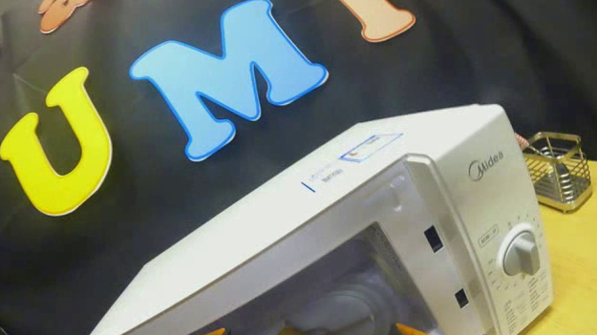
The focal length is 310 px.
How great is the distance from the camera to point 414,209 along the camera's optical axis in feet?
0.626

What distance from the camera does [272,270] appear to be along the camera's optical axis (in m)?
0.178

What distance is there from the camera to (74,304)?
0.554 metres

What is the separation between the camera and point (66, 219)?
0.572 metres

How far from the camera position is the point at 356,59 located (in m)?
0.647

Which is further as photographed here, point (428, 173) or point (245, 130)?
point (245, 130)

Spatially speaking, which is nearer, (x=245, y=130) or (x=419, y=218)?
(x=419, y=218)

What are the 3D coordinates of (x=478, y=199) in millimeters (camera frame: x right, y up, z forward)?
(108, -19, 166)

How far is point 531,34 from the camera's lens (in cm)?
53.3

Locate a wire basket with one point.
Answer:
(557,170)

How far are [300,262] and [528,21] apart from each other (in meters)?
0.812

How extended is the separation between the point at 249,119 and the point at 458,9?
595 mm

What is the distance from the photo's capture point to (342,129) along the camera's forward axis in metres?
0.649

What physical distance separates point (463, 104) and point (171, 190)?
0.687 metres

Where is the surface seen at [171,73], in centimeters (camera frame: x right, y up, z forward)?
(-27.1, 24.2, 61.1)

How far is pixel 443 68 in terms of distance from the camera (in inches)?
25.49

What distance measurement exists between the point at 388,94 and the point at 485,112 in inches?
19.85

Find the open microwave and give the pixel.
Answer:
[358,237]
